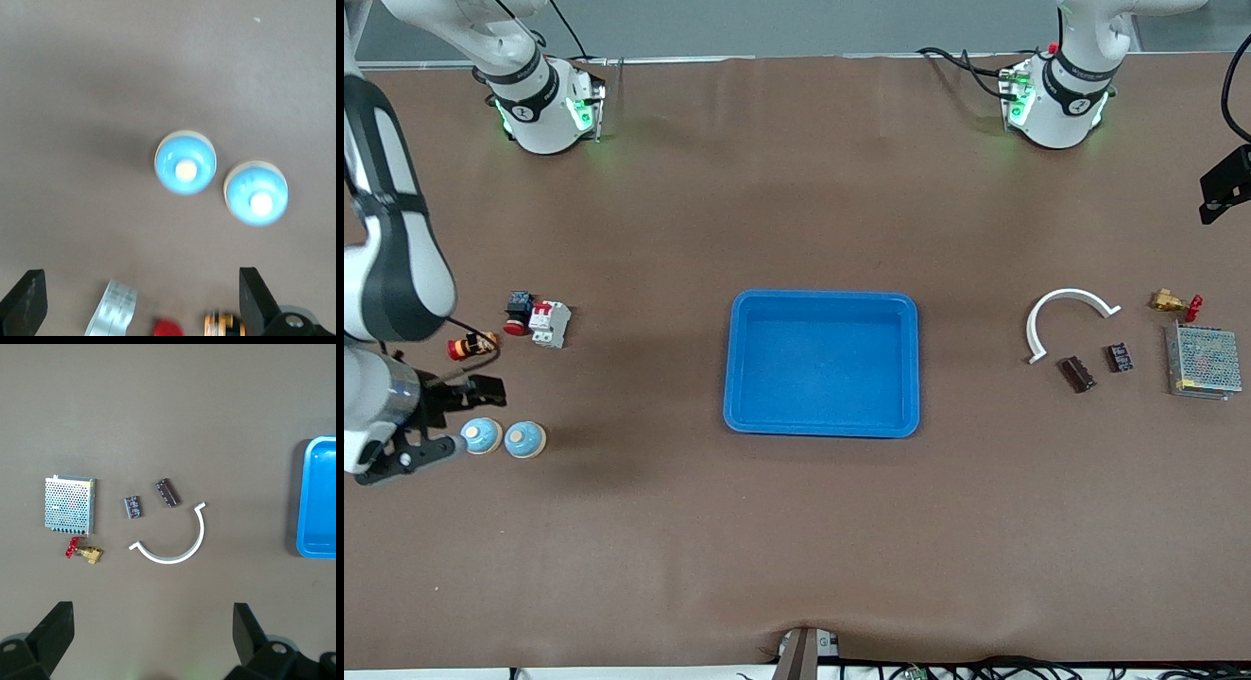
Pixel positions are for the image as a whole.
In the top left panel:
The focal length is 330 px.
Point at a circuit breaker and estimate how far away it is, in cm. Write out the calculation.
Pixel: (110, 318)
Endpoints: (91, 316), (126, 329)
Size in pixels = √((126 - 91)² + (329 - 316)²) = 37 px
True size ≈ 4.0 cm
Distance from the camera = focal length × true size / size in pixels = 330 × 4.0 / 37 = 35.7 cm
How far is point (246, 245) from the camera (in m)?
0.361
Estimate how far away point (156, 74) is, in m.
0.329
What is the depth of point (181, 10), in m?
0.313
